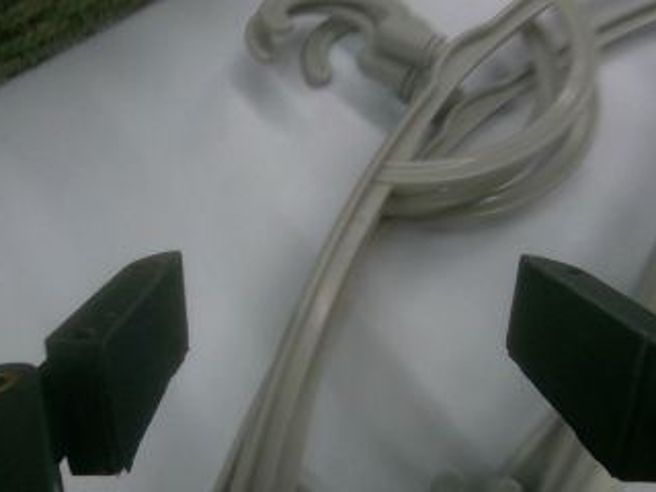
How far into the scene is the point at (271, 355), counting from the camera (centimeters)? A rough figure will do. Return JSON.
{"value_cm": 15}

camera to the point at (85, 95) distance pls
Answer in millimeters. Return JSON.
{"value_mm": 207}

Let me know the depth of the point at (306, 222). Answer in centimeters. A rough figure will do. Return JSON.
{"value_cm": 18}

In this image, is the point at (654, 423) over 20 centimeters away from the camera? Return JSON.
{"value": false}

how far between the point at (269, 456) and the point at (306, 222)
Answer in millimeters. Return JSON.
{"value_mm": 85}

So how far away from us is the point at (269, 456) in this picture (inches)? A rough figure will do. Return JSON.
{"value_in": 5}

